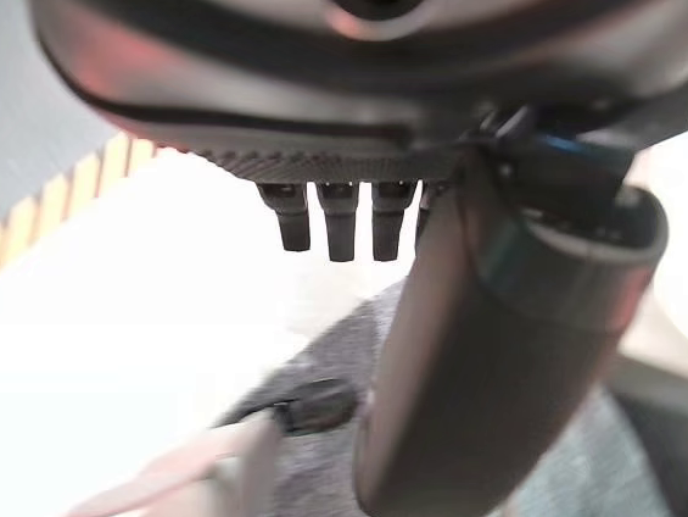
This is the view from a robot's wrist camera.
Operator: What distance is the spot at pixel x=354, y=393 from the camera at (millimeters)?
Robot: The spot at pixel x=354, y=393 sits 548 millimeters from the camera.
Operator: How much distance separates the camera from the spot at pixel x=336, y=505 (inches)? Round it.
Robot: Along the camera's viewing axis, the spot at pixel x=336, y=505 is 20 inches out.
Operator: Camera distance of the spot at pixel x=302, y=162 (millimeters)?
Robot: The distance from the camera to the spot at pixel x=302, y=162 is 73 millimeters.
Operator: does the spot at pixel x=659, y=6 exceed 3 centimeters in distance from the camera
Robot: Yes
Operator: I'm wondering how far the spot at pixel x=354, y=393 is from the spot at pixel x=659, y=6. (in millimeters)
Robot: A string stretched from the spot at pixel x=659, y=6 to the spot at pixel x=354, y=393 would measure 559 millimeters.
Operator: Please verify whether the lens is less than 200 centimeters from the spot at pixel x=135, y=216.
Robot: Yes
